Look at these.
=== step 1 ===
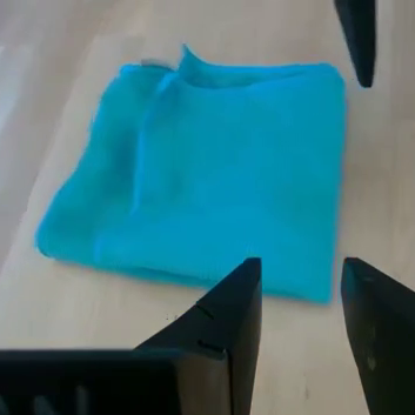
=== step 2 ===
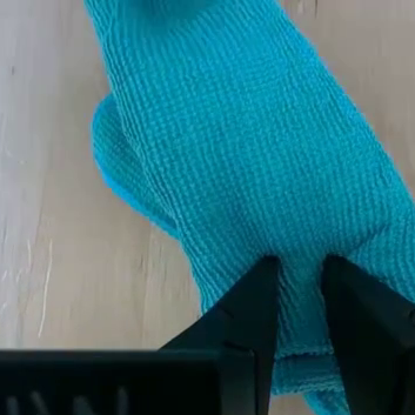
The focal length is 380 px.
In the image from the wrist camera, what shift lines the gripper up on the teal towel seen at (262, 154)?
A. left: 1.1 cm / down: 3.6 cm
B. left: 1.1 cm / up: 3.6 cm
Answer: B.
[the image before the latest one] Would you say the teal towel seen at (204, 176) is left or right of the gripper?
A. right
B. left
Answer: B.
